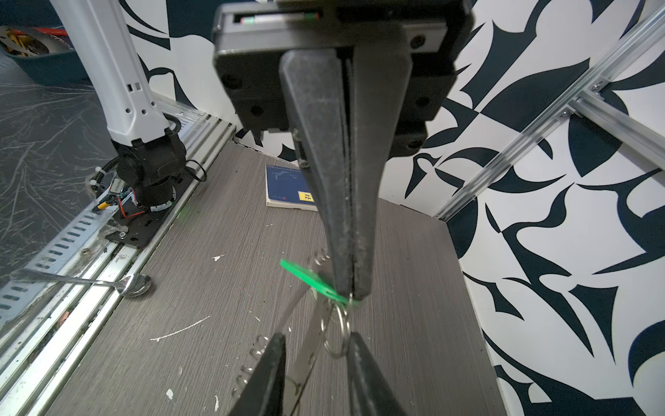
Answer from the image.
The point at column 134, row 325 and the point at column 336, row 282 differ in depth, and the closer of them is the point at column 336, row 282.
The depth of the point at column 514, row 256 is fifty-five centimetres.
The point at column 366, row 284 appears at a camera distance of eight centimetres.
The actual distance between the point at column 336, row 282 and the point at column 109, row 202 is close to forty-seven centimetres.
